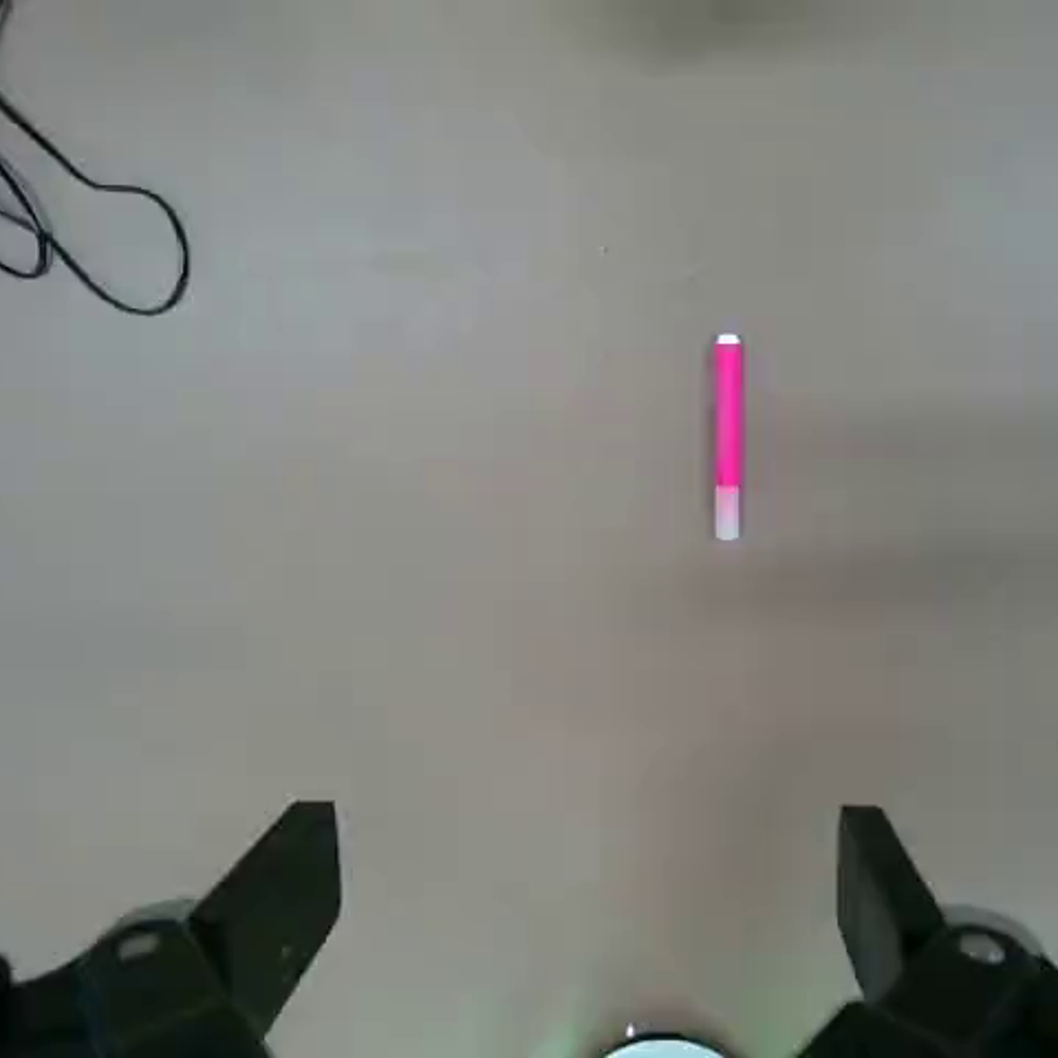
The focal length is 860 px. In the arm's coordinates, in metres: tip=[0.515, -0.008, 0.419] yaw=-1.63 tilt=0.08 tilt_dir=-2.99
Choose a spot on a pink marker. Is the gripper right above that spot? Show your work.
Pink marker: pixel (730, 347)
Where the gripper would land: (626, 490)
Offset right in the image ≈ 0.067 m
Offset up in the image ≈ 0.093 m
Image right, in the arm's axes = (cos(yaw), sin(yaw)) = (cos(-1.63), sin(-1.63)) = (-0.059, -0.998)
Image up, in the arm's axes = (-sin(yaw), cos(yaw)) = (0.998, -0.059)
Move = offset right × image right + offset up × image up = 0.067 × (-0.059, -0.998) + 0.093 × (0.998, -0.059) = (0.089, -0.072) m
Target = tip + move = (0.515, -0.008) + (0.089, -0.072) = (0.604, -0.080) m
Distance to move = √(0.089² + (-0.072)²) = 0.114 m
Lined up (within 0.02 m)? 0.114 ≥ 0.02, so no
